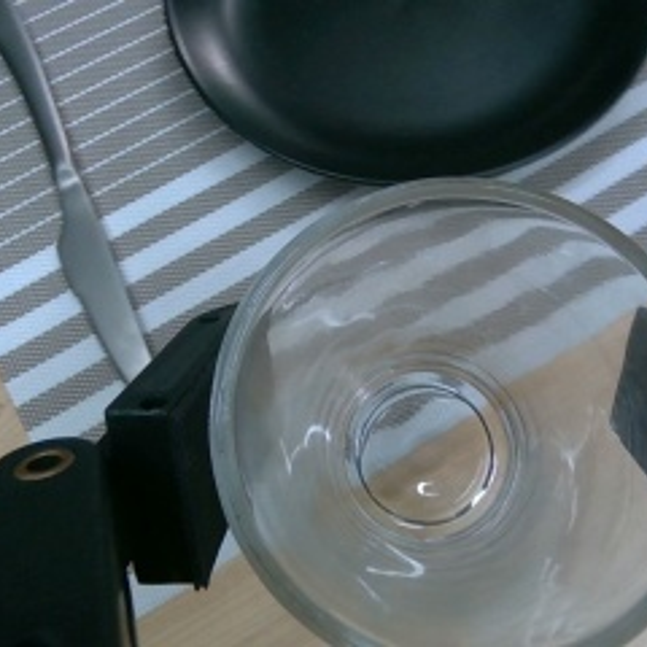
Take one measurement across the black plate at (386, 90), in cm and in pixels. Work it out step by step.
True span ≈ 16.7 cm
Opposite edges: (203, 91), (621, 91)
Span in the image = 621 - 203 = 418 px
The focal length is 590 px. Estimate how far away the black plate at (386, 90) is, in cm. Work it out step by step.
Depth = focal length × true span / span in the image = 590 × 16.7 / 418 = 23.6 cm
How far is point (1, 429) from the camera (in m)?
0.225
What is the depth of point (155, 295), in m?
0.238
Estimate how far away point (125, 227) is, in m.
0.245
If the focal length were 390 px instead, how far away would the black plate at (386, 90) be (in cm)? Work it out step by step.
Depth = focal length × true span / span in the image = 390 × 16.7 / 418 = 15.6 cm
